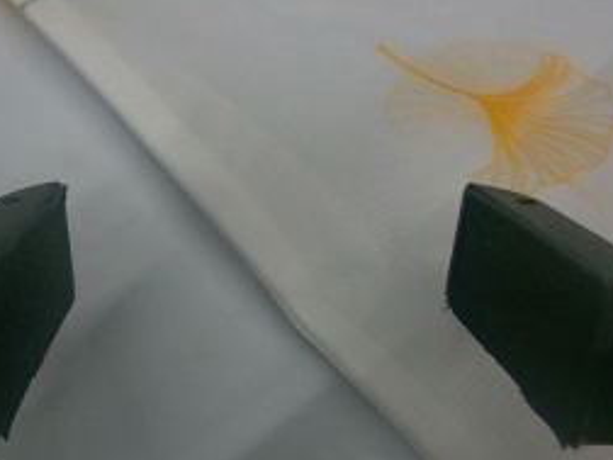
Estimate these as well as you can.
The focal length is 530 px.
### distance pixel (339,380) and pixel (207,344)
In centimetres, please.
3

### What's the depth of pixel (139,251) in this frame (centimetres)?
11

### Which lies at a shorter distance from the camera: pixel (339,380) or pixel (35,96)?
pixel (339,380)

### quick q: pixel (244,349) under 24 cm from the cam?
Yes.

### Please tell me the depth of pixel (361,453) as seen from the camera. In centimetres, please.
10

### camera to pixel (100,305) distance pls
In centimetres, please.
11

### How far does the camera sit from pixel (207,344) (centimetres)?
11

